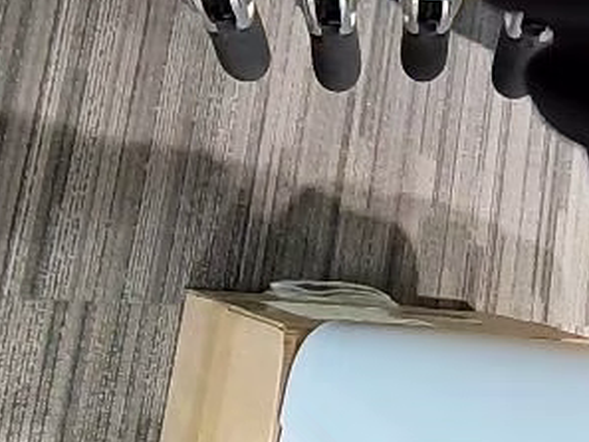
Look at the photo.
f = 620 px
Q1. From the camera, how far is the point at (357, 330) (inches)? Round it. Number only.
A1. 14

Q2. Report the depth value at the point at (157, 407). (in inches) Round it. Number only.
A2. 21

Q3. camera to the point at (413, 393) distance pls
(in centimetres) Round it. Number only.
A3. 29

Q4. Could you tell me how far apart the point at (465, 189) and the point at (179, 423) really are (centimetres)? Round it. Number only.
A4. 42

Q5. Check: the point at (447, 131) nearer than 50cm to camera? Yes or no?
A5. no

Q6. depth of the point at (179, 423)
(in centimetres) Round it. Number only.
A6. 51

